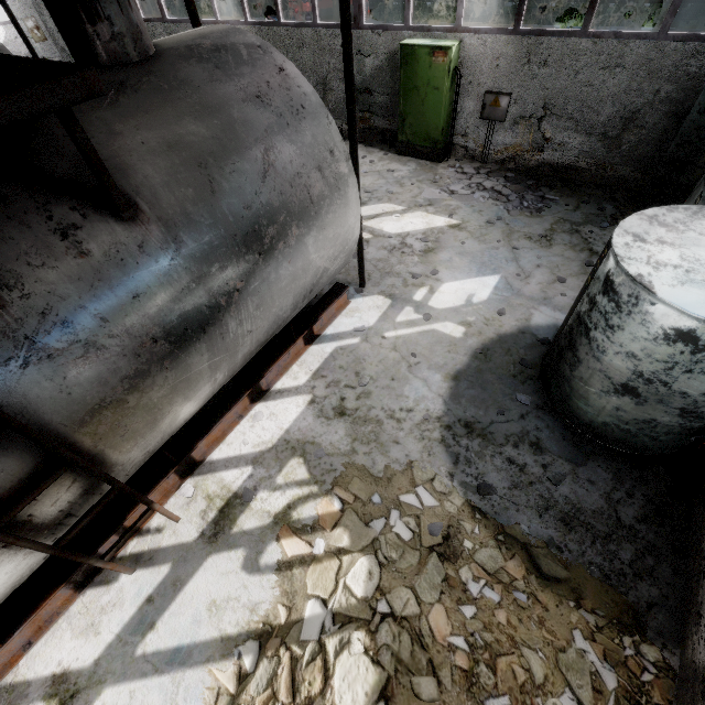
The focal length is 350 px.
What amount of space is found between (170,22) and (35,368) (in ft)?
51.3

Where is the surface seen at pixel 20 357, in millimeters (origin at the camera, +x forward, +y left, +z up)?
(2365, 2228, -33)

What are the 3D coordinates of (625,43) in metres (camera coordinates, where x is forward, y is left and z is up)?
(6.73, -5.21, 5.90)

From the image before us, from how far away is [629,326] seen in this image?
3412 mm

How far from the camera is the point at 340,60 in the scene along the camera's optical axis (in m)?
9.83

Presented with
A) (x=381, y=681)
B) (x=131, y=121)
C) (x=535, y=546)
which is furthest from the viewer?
(x=535, y=546)

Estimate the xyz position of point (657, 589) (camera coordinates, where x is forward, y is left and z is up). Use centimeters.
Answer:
(350, -303, -236)

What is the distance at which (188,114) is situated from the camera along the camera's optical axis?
320 cm

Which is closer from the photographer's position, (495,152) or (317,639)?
(317,639)

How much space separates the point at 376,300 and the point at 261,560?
172 inches

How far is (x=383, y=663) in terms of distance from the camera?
2744 millimetres

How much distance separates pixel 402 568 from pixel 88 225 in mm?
4025

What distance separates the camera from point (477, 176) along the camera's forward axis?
8945 mm

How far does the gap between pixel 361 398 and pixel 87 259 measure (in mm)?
3558

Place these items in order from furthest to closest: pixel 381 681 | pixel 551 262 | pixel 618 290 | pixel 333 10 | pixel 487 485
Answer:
pixel 333 10 → pixel 551 262 → pixel 487 485 → pixel 618 290 → pixel 381 681

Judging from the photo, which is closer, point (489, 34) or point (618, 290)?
point (618, 290)

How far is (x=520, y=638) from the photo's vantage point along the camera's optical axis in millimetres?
3104

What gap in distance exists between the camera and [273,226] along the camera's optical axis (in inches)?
146

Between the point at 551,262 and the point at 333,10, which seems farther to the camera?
the point at 333,10

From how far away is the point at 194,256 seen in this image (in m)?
3.12

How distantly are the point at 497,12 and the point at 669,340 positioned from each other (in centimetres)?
2693

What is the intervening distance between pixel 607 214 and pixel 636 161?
57.7 inches

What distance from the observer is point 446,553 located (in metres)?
3.78
